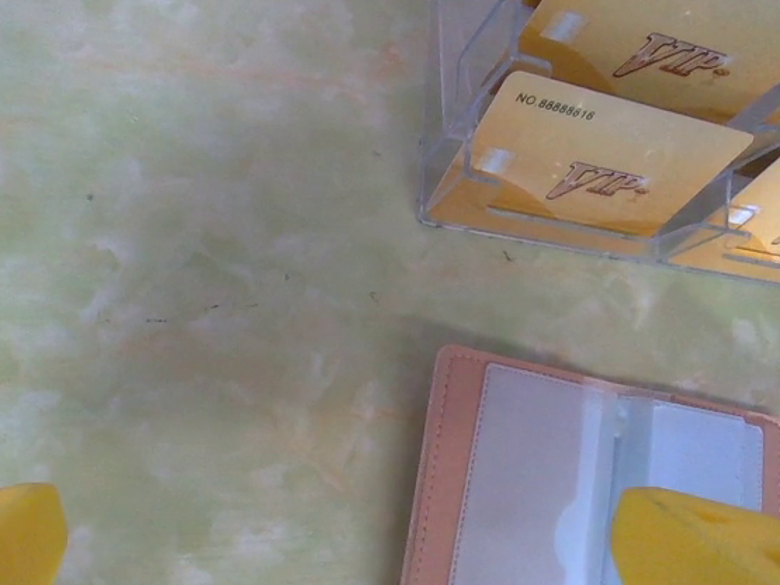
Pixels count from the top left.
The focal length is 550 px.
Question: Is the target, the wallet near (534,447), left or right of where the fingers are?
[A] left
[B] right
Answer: B

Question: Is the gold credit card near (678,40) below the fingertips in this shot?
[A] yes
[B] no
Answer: B

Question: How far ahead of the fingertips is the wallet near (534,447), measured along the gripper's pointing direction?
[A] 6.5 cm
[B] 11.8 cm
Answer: A

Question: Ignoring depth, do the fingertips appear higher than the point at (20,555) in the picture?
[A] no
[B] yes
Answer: B

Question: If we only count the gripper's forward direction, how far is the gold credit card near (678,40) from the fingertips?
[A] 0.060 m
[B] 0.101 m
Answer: B

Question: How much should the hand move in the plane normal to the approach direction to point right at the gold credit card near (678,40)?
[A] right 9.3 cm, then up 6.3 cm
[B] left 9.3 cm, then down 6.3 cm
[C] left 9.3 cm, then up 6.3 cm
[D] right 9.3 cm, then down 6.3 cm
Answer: A

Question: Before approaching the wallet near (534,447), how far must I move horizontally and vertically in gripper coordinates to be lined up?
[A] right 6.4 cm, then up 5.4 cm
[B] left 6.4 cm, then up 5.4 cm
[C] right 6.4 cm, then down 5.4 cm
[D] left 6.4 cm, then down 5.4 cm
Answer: C

